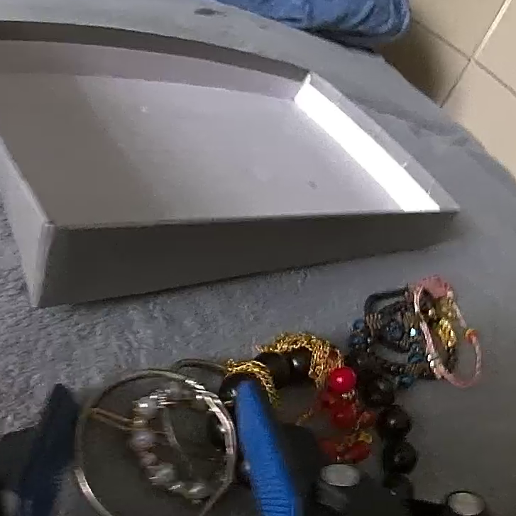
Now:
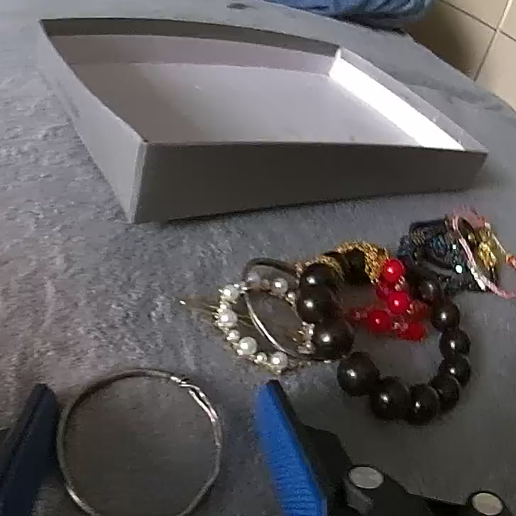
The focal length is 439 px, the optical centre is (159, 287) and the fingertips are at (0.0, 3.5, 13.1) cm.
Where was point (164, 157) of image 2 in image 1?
[73, 240]
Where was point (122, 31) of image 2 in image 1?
[68, 39]
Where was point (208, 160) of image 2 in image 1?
[127, 242]
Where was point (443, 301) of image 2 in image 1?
[393, 405]
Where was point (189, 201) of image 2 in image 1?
[104, 284]
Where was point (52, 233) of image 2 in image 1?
out of view
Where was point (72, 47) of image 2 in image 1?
[7, 54]
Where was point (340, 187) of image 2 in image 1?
[289, 257]
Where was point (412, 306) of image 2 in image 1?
[358, 416]
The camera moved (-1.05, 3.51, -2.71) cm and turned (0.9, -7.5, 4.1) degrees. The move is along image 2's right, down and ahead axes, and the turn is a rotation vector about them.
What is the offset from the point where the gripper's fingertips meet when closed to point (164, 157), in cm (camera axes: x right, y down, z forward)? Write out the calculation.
Match in image 1: (73, 240)
Lens distortion: small
Without the rotation = (73, 240) rotated by (-0.9, 7.5, -4.1) degrees = (129, 252)
Shift in y = 252 − 157 = 95 px
Pixels from centre = 252 − 287 = -35 px
Depth = (focal length × move down − pixels from centre × move ahead) ÷ shift = (439 × 3.51 − (-35) × (-2.71)) ÷ 95 = (1540.89 − 94.85) ÷ 95 = 1446.04 ÷ 95 = 15.2 cm
Right of the camera ≈ 0.2 cm
Down from the camera ≈ -4.7 cm
Offset = (right, down, depth) − fingertips = (0.2, -4.7, 15.2) − (0.0, 3.5, 13.1) = (0.2, -8.2, 2.1) cm
Between the fingers? no
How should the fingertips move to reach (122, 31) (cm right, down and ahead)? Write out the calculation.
Match in image 1: (68, 39)
Lens distortion: too large to triangulate
Depth ≈ 27.9 cm
Right of the camera ≈ -2.7 cm
Down from the camera ≈ -18.6 cm
Offset = (right, down, depth) − fingertips = (-2.7, -18.6, 27.9) − (0.0, 3.5, 13.1) = (-2.7, -22.1, 14.8) cm
Between the fingers? no
